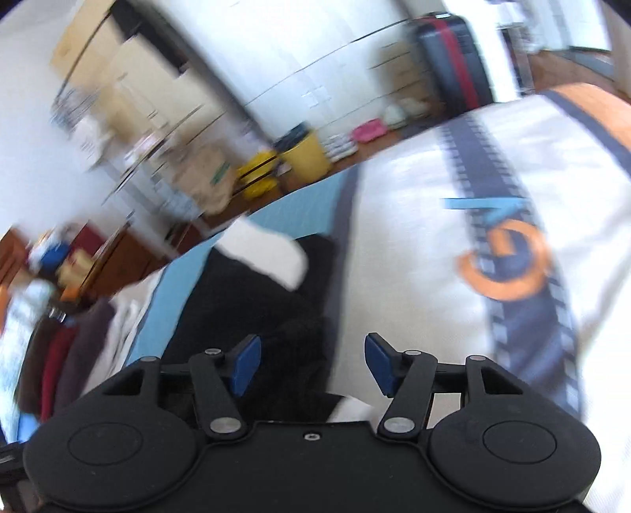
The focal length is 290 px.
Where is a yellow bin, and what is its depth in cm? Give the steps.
Pixel: (310, 163)
Endpoints: (293, 171), (323, 149)
Span in pixels = √((323 - 293)² + (171 - 149)²) = 37 px
Physical span ≈ 18.4 cm
Distance from the camera = focal length × physical span / span in pixels = 290 × 18.4 / 37 = 144.2 cm
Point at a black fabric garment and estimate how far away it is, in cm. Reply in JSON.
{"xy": [233, 302], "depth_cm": 26.9}
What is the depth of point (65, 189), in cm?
125.5
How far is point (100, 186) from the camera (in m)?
1.492
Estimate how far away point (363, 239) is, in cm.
31.1
